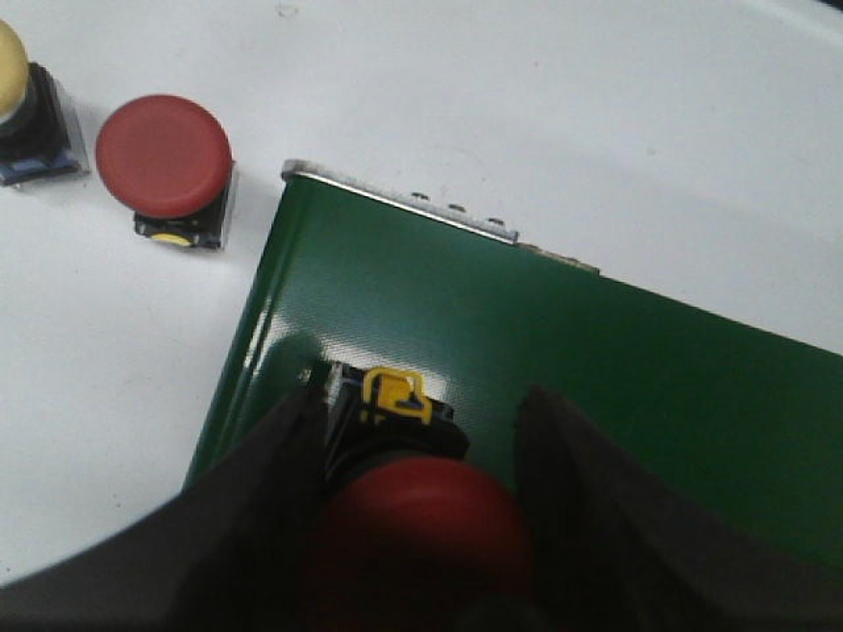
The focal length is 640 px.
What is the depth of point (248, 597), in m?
0.08
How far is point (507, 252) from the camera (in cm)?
21.9
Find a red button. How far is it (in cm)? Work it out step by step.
Position in the image: (162, 148)
Endpoints: (102, 177), (226, 135)
Span in pixels = √((226 − 102)² + (177 − 135)²) = 131 px
True span ≈ 3.8 cm
Distance = focal length × true span / span in pixels = 640 × 3.8 / 131 = 18.6 cm
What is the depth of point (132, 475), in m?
0.25
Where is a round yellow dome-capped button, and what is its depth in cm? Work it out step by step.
Position in the image: (13, 53)
Endpoints: (14, 32), (14, 109)
Span in pixels = 109 − 32 = 77 px
True span ≈ 2.3 cm
Distance = focal length × true span / span in pixels = 640 × 2.3 / 77 = 19.1 cm
